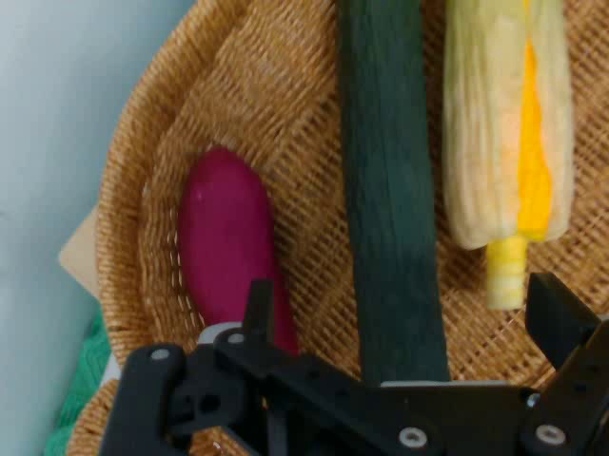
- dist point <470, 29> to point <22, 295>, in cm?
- 27.7 centimetres
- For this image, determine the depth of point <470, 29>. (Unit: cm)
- 24.8 centimetres
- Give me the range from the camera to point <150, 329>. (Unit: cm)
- 26.0 centimetres
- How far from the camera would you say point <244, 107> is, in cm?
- 28.6 centimetres
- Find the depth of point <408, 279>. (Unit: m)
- 0.242 metres
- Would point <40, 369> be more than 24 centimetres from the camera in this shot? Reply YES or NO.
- YES
